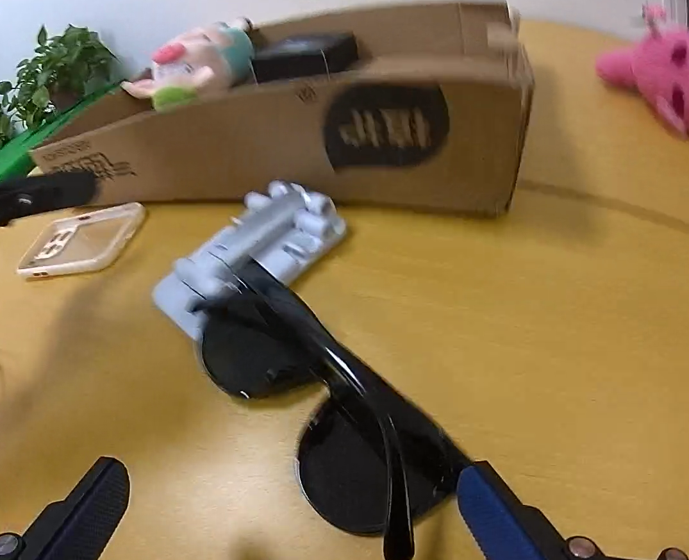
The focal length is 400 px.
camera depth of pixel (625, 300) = 16.3 centimeters.
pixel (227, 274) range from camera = 18.7 centimeters.
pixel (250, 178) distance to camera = 24.7 centimeters.
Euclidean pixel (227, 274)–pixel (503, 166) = 14.8 centimeters.
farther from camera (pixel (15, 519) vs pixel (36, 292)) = Pixel (36, 292).
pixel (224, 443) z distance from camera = 15.0 centimeters.
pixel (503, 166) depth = 18.1 centimeters.
